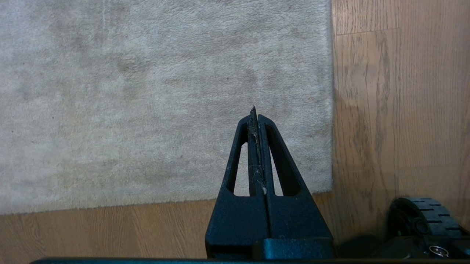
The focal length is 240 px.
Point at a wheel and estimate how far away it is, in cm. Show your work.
Location: (420, 217)
Opposite edges: (387, 217), (451, 216)
Span in the image = √((451 - 387)² + (217 - 216)²) = 64 px
Actual span ≈ 12.3 cm
Depth = focal length · actual span / span in the image = 240 · 12.3 / 64 = 46.1 cm
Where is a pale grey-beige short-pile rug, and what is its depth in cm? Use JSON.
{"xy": [136, 77], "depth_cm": 52.1}
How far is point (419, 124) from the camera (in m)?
0.504
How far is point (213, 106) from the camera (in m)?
0.520
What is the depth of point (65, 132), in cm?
55.9
